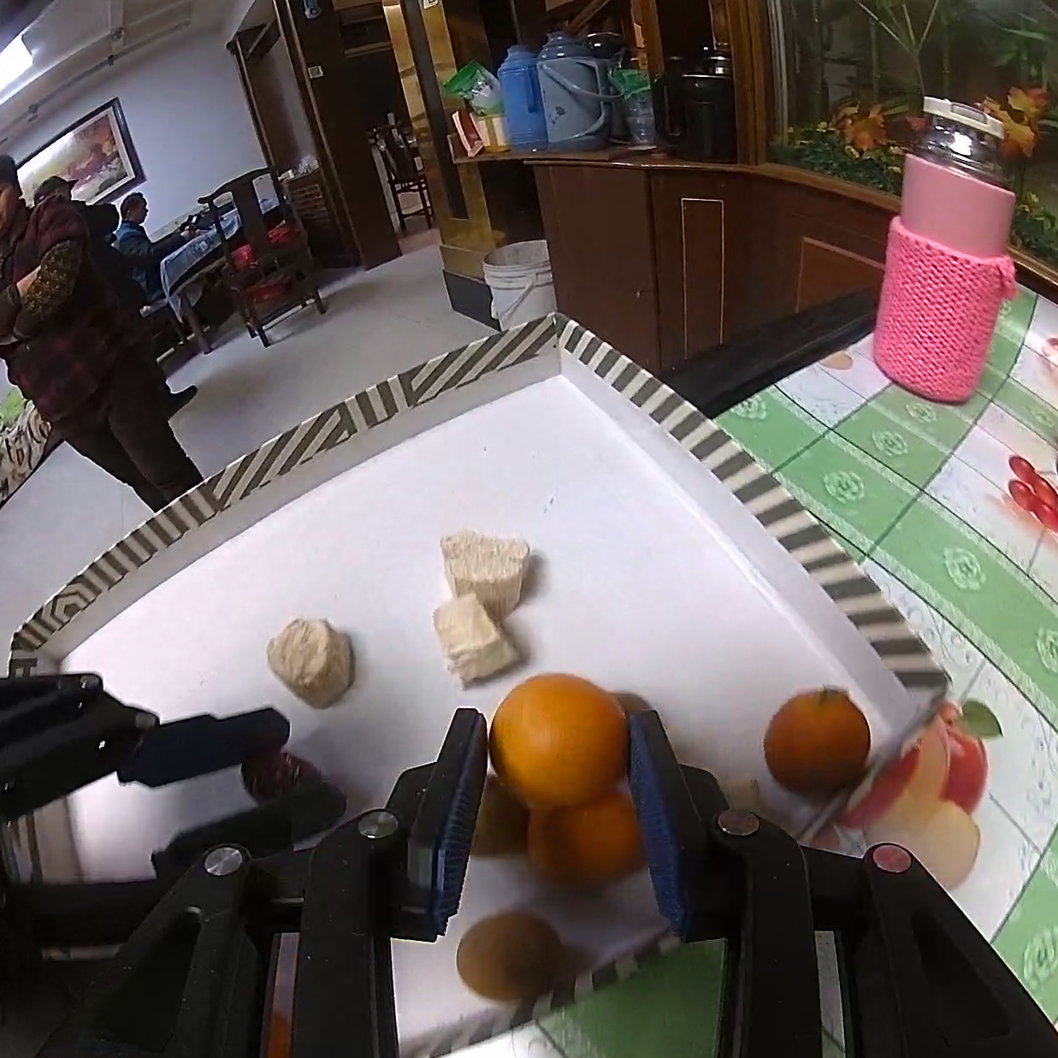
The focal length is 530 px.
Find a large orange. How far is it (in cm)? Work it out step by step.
Pixel: (560, 747)
Edges: (490, 746), (625, 733)
Size in pixels = √((625 - 490)² + (746 - 733)²) = 136 px
Actual size ≈ 3.0 cm
Depth = focal length · actual size / size in pixels = 530 · 3.0 / 136 = 11.7 cm
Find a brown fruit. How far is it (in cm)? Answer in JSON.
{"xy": [512, 951], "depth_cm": 10.8}
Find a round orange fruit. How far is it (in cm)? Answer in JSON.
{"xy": [817, 742], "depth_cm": 12.3}
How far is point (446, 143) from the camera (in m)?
1.364
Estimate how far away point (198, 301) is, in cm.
240.1
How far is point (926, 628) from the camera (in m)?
0.164
